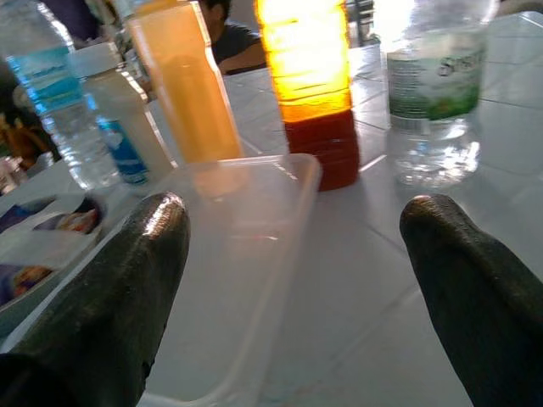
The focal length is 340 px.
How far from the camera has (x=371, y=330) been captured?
158mm

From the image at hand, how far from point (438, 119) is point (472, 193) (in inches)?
2.10

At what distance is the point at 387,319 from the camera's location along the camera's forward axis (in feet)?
0.526

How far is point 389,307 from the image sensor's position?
16.6 cm

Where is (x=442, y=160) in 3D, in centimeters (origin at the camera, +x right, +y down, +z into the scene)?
(11.9, -2.7, 23.9)

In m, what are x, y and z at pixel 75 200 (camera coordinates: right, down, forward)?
(-0.180, 0.001, 0.316)

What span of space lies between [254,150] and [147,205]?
0.316m

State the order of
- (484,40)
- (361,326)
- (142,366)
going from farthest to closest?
1. (484,40)
2. (361,326)
3. (142,366)

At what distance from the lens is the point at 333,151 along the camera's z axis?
0.866 feet

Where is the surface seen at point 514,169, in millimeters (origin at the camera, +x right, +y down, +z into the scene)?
(167, -21, 236)

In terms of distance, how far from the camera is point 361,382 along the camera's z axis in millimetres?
138

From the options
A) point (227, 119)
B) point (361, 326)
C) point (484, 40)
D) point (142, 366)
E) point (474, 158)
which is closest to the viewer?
point (142, 366)

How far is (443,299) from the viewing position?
0.080 meters

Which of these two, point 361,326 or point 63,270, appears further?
point 63,270

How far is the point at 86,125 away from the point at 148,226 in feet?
1.122

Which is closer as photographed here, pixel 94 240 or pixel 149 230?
pixel 149 230

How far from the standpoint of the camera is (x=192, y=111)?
0.927 feet

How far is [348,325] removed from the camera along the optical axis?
6.42 inches

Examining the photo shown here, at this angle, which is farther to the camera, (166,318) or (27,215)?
(27,215)

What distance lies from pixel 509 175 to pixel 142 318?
0.820ft

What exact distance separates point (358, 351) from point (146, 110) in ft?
0.880

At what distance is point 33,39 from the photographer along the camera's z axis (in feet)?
1.044
